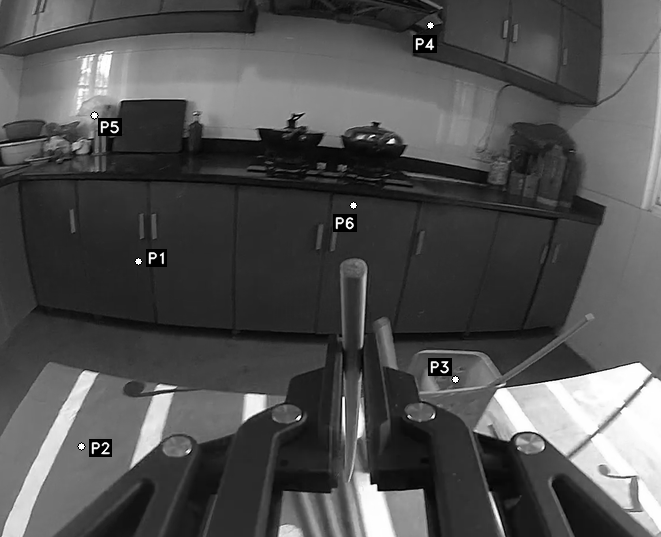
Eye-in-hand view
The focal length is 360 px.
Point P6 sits 4.7 ft from the camera.
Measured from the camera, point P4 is 4.7 ft away.
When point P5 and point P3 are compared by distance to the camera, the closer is point P3.
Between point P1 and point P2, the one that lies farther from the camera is point P1.
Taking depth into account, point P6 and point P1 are 3.2 ft apart.
